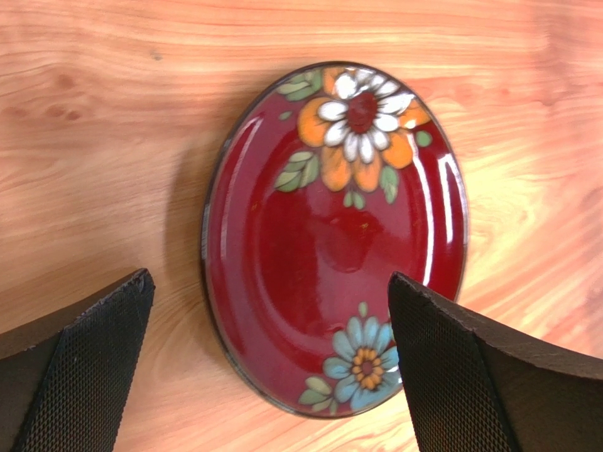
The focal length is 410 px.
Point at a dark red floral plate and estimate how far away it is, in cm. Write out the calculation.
Position in the image: (337, 206)
Endpoints: (291, 411), (376, 70)
Apparent size = √((376 − 291)² + (411 − 70)²) = 351 px
Real size ≈ 15.6 cm
Depth = focal length × real size / apparent size = 410 × 15.6 / 351 = 18.2 cm
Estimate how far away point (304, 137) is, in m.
0.18
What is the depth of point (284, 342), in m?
0.18
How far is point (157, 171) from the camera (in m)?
0.15
